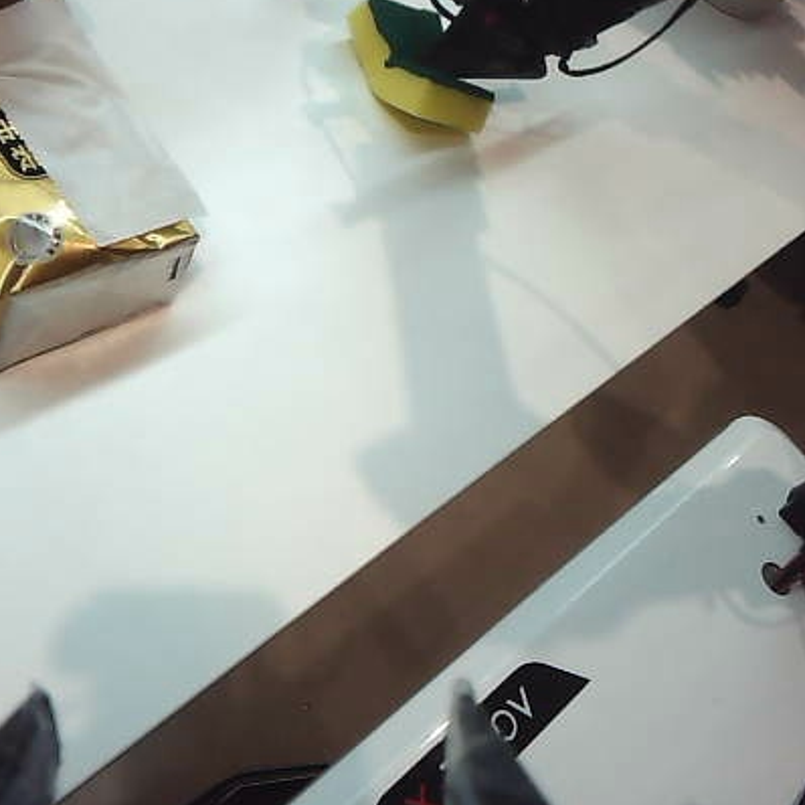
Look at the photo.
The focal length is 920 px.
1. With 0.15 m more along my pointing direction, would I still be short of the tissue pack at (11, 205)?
yes
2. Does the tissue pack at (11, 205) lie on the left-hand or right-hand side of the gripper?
left
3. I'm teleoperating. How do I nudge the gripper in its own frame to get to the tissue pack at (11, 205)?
left: 0.132 m; down: 0.051 m; forward: 0.304 m
